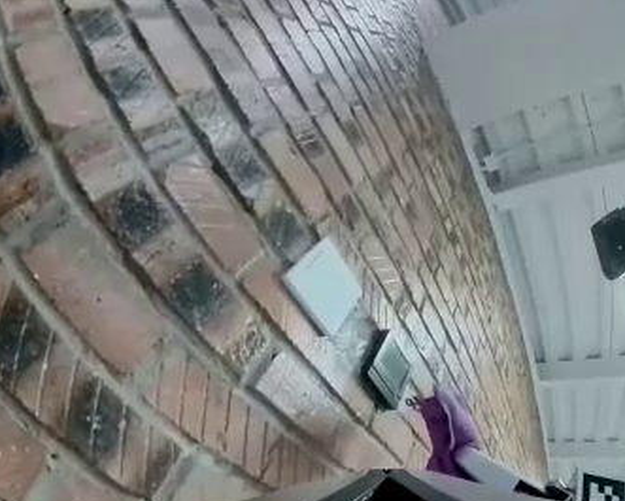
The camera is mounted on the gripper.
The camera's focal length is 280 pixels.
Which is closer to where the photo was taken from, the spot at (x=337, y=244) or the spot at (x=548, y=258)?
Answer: the spot at (x=337, y=244)
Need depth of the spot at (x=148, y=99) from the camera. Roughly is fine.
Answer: 10 in
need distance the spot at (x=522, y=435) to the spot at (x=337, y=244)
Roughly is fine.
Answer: 55 in
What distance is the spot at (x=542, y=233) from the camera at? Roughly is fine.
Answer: 52 in
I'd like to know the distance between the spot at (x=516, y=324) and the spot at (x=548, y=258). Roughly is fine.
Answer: 22 in
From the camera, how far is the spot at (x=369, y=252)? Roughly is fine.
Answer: 17 in
